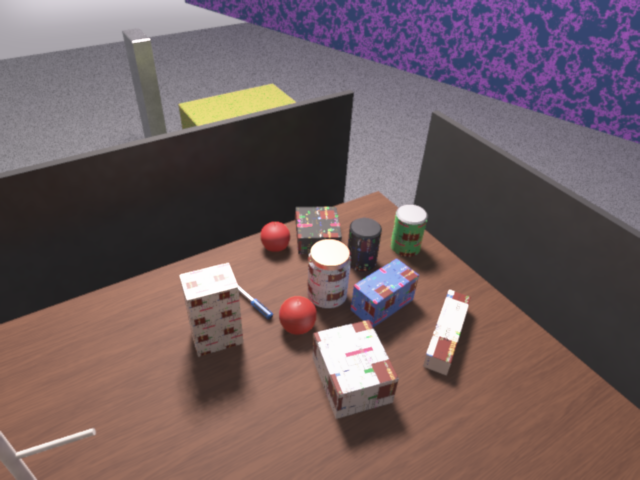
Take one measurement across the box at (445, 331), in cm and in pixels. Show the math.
True size ~ 4.6 cm
Edge pixels: (436, 328), (458, 336)
Apparent size = sqrt((458 - 436)**2 + (336 - 328)**2) = 23 px
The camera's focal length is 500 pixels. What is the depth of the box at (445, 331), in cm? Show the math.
Depth = focal length * true size / apparent size = 500 * 4.6 / 23 = 100.0 cm
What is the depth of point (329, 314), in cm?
107.5
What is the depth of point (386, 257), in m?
1.220
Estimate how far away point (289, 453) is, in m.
0.841
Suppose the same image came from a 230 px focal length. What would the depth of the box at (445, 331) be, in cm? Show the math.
Depth = focal length * true size / apparent size = 230 * 4.6 / 23 = 46.0 cm
